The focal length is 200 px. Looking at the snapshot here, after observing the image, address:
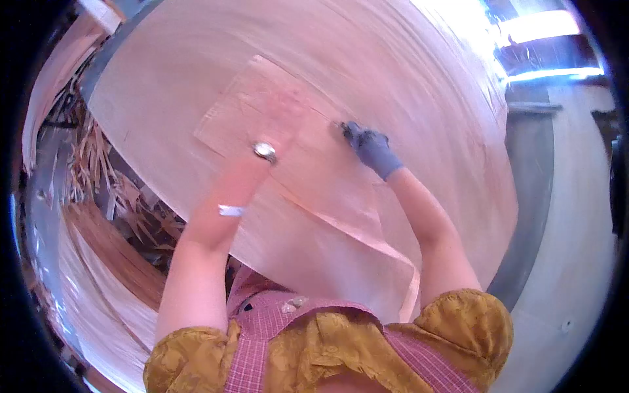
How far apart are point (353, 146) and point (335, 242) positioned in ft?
0.852

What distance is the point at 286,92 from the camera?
449mm

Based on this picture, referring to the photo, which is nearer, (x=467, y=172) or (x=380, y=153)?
(x=380, y=153)

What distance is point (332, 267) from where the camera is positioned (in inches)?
21.75

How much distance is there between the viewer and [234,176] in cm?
43.0

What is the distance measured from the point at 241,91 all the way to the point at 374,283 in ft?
2.227

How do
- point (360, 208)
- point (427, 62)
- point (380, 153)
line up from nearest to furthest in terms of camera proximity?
point (380, 153)
point (360, 208)
point (427, 62)

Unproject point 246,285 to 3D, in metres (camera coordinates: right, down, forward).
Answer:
(-0.234, 0.315, 0.567)

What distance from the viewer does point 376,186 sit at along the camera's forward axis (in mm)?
553

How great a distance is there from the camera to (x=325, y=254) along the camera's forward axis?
21.15 inches

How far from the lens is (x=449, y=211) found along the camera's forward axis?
64.7cm

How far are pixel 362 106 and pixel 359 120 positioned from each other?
0.145 feet

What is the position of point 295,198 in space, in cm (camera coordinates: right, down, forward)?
(-5.6, 2.4, 48.2)

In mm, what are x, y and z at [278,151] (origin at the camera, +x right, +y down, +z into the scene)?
(-92, -86, 457)

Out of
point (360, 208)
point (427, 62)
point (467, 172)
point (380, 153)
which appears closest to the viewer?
point (380, 153)

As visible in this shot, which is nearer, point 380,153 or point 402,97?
point 380,153

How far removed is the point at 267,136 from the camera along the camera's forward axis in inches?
17.35

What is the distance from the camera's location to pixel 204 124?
0.396m

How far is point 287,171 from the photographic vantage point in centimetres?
46.8

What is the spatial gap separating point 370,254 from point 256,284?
0.371 meters

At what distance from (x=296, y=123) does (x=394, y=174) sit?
254 mm

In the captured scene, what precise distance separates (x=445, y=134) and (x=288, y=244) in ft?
2.163
